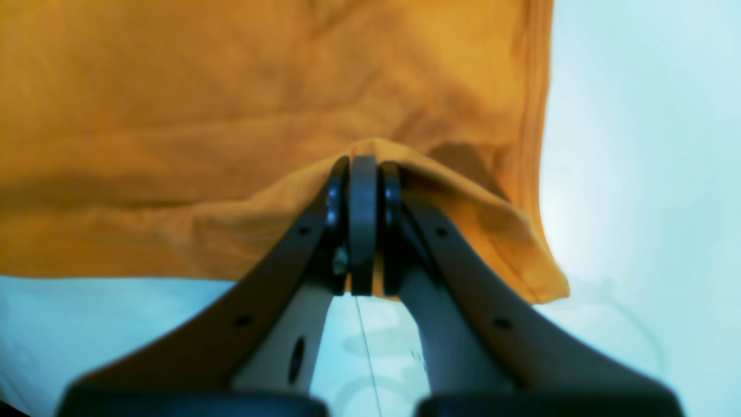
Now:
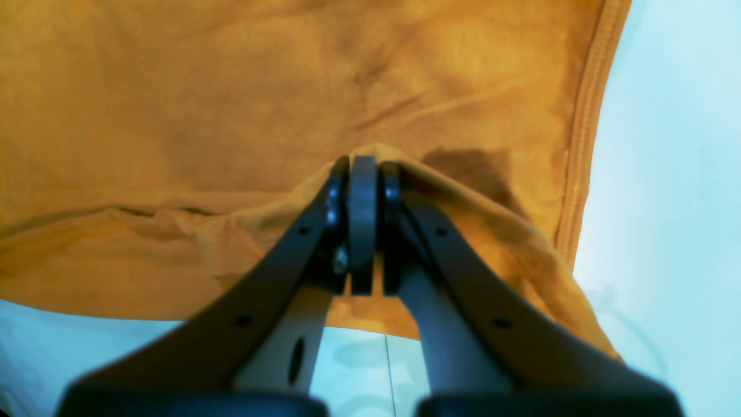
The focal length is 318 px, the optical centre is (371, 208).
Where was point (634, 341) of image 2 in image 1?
[602, 253]
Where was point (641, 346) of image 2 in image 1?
[609, 257]
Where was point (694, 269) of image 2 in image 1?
[658, 168]
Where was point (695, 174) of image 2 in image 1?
[653, 61]
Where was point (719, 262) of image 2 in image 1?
[684, 158]
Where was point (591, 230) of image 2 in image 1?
[549, 134]
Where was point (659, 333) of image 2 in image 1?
[626, 241]
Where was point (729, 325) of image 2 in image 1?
[699, 227]
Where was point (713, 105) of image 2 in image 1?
out of view
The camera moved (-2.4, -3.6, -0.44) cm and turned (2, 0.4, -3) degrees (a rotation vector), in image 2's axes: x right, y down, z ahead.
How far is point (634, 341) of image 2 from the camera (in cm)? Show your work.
Same point in image 1: (602, 253)
Lens distortion: small
With the camera's turn undone = (602, 253) rotated by (-2, -0.4, 3) degrees = (597, 276)
Disparity in y = 276 - 341 = -65 px
Pixels from centre = 276 - 208 = 68 px
Depth = (focal length * move down - pixels from centre * move ahead) / disparity = (318 * (-3.6) - 68 * (-0.44)) / (-65) = (-1144.8 - (-29.92)) / (-65) = -1114.88 / (-65) = 17.2 cm
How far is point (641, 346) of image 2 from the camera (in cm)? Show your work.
Same point in image 1: (609, 257)
Lens distortion: small
With the camera's turn undone = (609, 257) rotated by (-2, -0.4, 3) degrees = (604, 281)
Disparity in y = 281 - 346 = -65 px
Pixels from centre = 281 - 208 = 73 px
Depth = (focal length * move down - pixels from centre * move ahead) / disparity = (318 * (-3.6) - 73 * (-0.44)) / (-65) = (-1144.8 - (-32.12)) / (-65) = -1112.68 / (-65) = 17.1 cm
